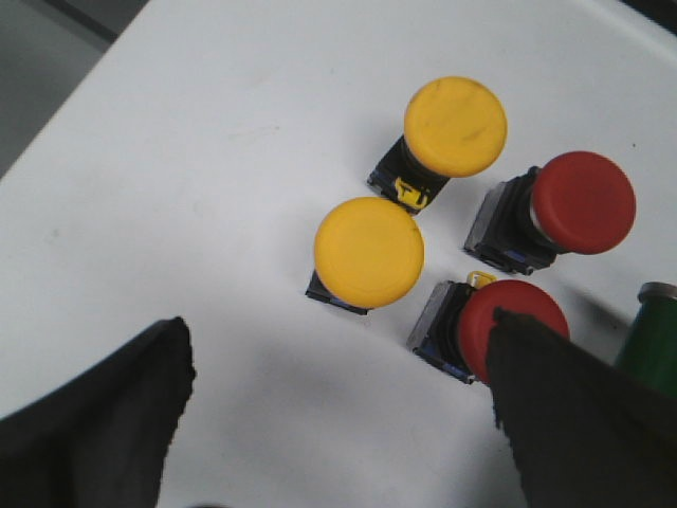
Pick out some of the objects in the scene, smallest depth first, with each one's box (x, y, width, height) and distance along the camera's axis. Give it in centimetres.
- yellow push button: [314, 197, 110, 112], 17.6 cm
- red push button: [457, 280, 112, 104], 17.7 cm
- yellow push button: [404, 76, 103, 102], 18.8 cm
- red push button: [531, 151, 105, 103], 18.9 cm
- green cylinder: [616, 283, 61, 115], 19.1 cm

